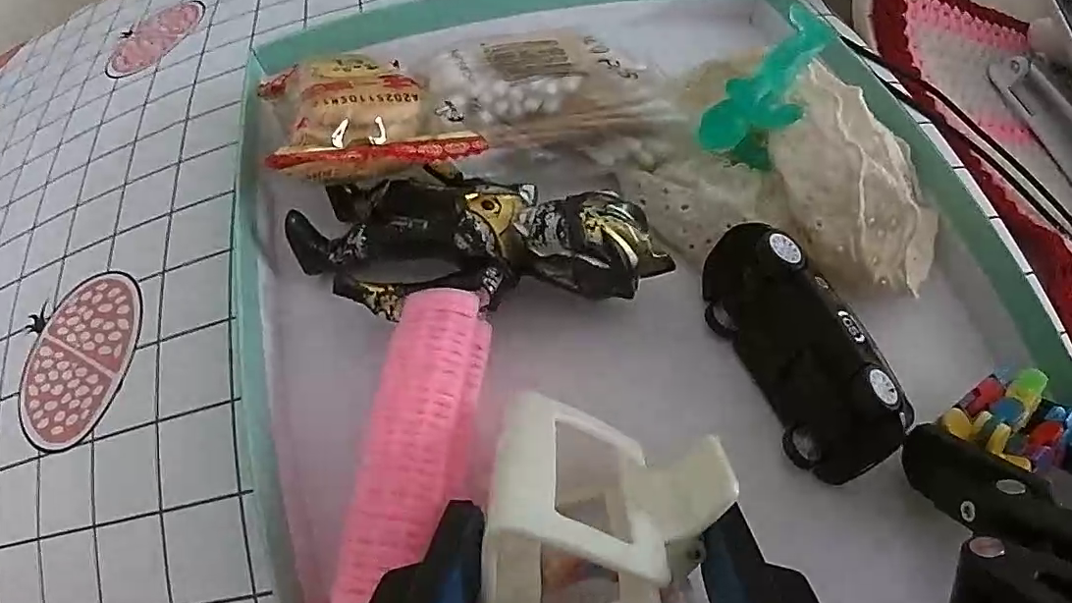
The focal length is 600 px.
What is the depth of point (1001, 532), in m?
0.102
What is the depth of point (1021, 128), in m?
0.268
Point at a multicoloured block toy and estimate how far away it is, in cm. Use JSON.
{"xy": [1008, 421], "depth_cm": 13.2}
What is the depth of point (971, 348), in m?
0.181
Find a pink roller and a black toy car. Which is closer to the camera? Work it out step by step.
Pink roller: pixel (415, 445), depth ~ 12.6 cm
Black toy car: pixel (803, 352), depth ~ 14.8 cm
Depths: 12.6 < 14.8
Closer to the camera: pink roller
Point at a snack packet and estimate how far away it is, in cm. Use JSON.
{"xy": [351, 115], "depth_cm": 13.7}
